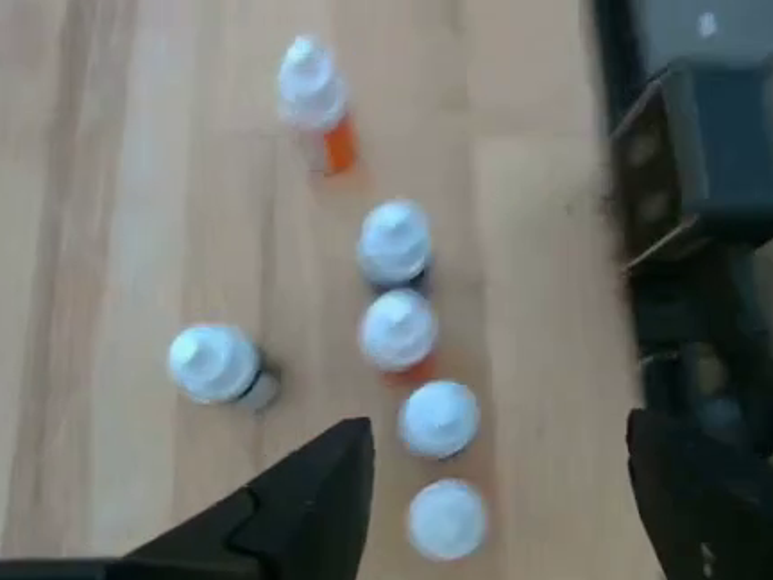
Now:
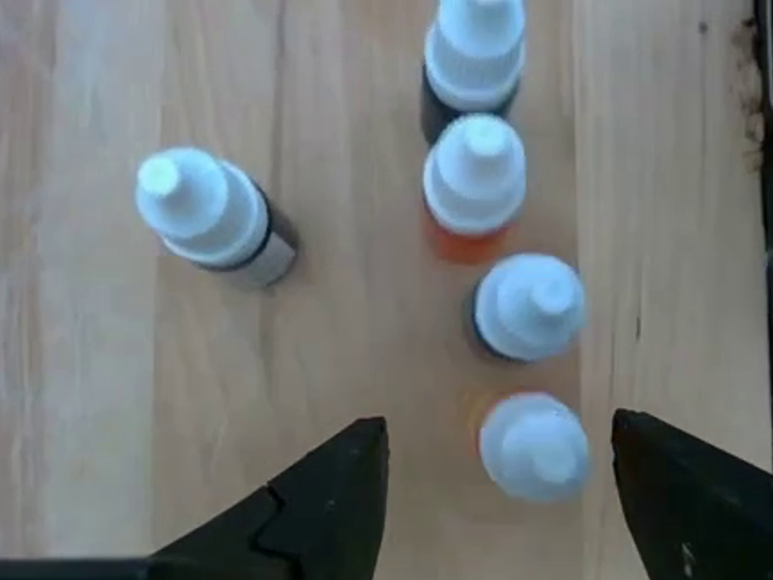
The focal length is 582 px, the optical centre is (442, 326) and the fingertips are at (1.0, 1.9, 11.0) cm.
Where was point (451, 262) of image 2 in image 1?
[390, 388]
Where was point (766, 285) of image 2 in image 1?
[640, 385]
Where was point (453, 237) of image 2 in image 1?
[383, 373]
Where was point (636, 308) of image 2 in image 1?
[535, 414]
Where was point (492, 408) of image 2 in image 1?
[416, 496]
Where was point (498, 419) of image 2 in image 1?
[415, 501]
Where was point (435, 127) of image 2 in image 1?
[376, 292]
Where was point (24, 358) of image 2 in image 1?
[77, 476]
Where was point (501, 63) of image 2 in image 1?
[408, 257]
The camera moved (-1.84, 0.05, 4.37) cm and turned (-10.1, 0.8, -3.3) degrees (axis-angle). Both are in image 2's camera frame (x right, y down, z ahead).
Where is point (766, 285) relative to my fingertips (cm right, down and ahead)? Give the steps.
Match in image 1: (640, 385)
Lens distortion: small
With the camera's turn undone = (640, 385) rotated by (10.1, -0.8, 3.3) degrees = (629, 293)
Parallax in x = 629 - 766 = -137 px
Pixels from centre = 629 - 442 = 187 px
Depth = (focal length × move right - pixels from centre × move ahead) / parallax = (582 × (-1.84) - 187 × 4.37) / (-137) = (-1070.88 - 817.19) / (-137) = -1888.07 / (-137) = 13.8 cm
Right of the camera = (x - centre x) × depth / focal length = (766 - 442) × 13.8 / 582 = 7.7 cm
Down from the camera = (y - centre y) × depth / focal length = (285 - 326) × 13.8 / 582 = -1.0 cm
Offset = (right, down, depth) - fingertips = (7.7, -1.0, 13.8) - (1.0, 1.9, 11.0) = (6.7, -2.9, 2.8) cm
Between the fingers? no
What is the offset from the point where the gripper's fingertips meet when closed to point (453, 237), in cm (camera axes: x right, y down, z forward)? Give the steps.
Match in image 1: (383, 373)
Lens distortion: small
With the camera's turn undone = (383, 373) rotated by (10.1, -0.8, 3.3) degrees = (375, 266)
Parallax in x = 375 - 453 = -78 px
Pixels from centre = 375 - 442 = -67 px
Depth = (focal length × move right - pixels from centre × move ahead) / parallax = (582 × (-1.84) - (-67) × 4.37) / (-78) = (-1070.88 - (-292.79)) / (-78) = -778.09 / (-78) = 10.0 cm
Right of the camera = (x - centre x) × depth / focal length = (453 - 442) × 10.0 / 582 = 0.2 cm
Down from the camera = (y - centre y) × depth / focal length = (237 - 326) × 10.0 / 582 = -1.5 cm
Offset = (right, down, depth) - fingertips = (0.2, -1.5, 10.0) - (1.0, 1.9, 11.0) = (-0.8, -3.4, -1.0) cm
Between the fingers? no
